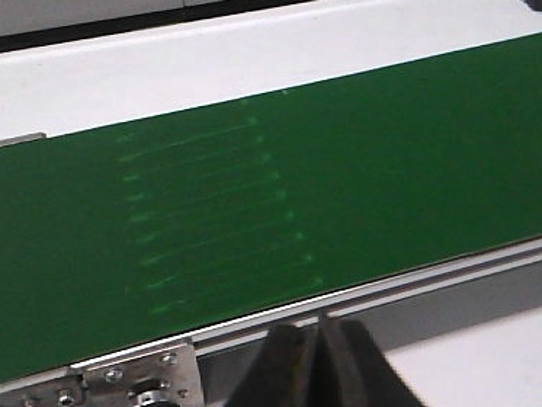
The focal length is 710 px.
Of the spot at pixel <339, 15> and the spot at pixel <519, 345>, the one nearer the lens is the spot at pixel <519, 345>.
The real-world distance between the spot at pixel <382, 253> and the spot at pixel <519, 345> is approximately 0.104 m.
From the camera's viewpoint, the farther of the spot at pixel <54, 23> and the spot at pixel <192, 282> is the spot at pixel <54, 23>.
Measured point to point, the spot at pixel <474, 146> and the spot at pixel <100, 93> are 0.285 m apart.
